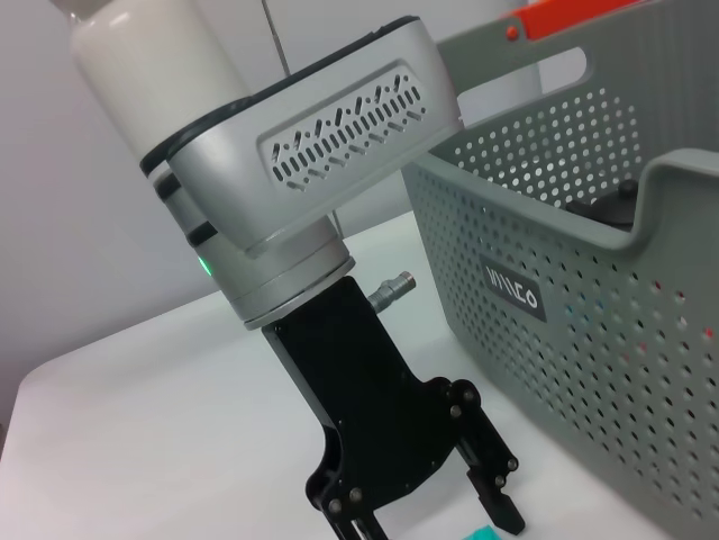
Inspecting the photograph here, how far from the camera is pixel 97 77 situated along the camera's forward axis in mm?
266

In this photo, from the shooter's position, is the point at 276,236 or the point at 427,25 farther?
the point at 427,25

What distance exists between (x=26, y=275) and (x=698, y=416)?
608mm

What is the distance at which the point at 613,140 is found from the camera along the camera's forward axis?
1.738ft

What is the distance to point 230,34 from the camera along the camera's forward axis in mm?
634

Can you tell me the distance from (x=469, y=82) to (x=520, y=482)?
10.55 inches

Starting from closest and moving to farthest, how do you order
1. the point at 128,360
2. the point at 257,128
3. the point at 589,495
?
the point at 257,128 → the point at 589,495 → the point at 128,360

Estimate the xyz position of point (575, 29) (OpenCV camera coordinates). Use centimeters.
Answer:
(15.0, -17.4, 49.1)

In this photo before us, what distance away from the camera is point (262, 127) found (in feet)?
0.79

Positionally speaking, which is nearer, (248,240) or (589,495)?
(248,240)

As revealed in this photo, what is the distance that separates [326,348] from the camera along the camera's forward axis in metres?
0.29

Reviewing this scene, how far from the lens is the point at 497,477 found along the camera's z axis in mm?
324

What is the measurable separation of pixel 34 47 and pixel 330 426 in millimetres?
473

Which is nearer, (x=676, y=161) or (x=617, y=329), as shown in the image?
(x=676, y=161)

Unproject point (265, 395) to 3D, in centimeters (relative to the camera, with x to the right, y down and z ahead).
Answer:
(-7.5, 9.1, 50.9)

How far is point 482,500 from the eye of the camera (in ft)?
1.08

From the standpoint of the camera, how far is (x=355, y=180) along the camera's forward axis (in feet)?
0.84

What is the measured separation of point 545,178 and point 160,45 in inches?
13.43

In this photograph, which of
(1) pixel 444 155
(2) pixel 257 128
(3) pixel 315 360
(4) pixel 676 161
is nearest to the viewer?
(4) pixel 676 161

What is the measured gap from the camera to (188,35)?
26.9cm

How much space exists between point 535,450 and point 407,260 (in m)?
0.28

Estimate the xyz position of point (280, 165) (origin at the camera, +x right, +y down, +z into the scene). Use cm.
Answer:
(-3.1, -3.9, 24.5)

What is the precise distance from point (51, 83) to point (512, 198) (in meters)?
0.48
